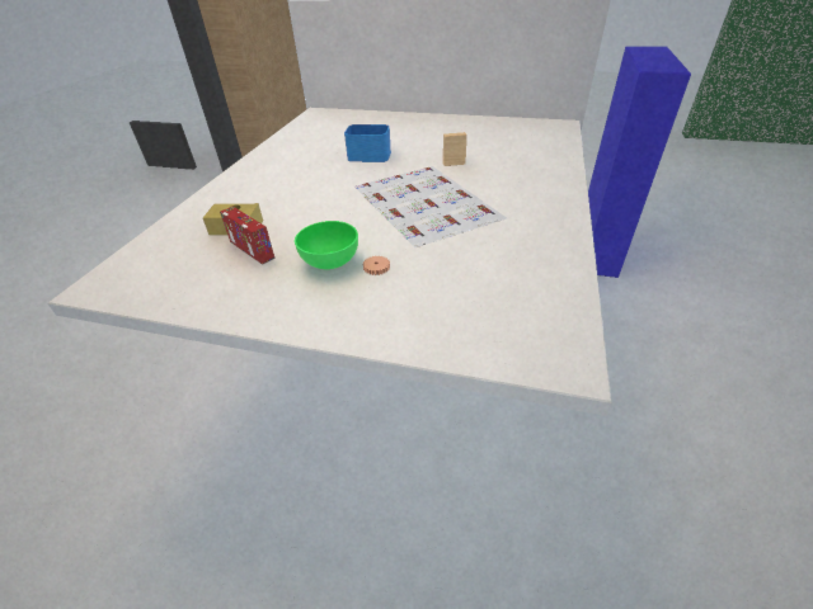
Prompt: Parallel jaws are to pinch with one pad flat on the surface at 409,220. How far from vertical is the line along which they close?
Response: ~0 deg

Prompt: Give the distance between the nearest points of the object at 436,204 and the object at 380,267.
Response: ~7 centimetres

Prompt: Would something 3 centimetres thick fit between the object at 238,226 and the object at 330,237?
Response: yep

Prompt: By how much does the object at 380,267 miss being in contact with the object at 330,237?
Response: ~2 centimetres

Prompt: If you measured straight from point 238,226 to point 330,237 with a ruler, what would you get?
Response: ~16 centimetres

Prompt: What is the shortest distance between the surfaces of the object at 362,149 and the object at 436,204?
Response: ~9 centimetres

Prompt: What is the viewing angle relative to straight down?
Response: ~49 deg

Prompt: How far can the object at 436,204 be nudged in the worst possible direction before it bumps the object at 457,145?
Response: ~2 centimetres

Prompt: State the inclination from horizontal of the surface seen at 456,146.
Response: ~90 deg

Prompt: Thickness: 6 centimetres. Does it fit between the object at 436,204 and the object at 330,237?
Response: yep

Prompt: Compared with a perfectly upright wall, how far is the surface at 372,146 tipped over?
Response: ~0 deg

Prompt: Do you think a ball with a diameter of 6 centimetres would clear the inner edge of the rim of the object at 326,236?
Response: yep

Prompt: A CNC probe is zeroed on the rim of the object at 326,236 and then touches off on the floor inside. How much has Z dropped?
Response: ~5 centimetres

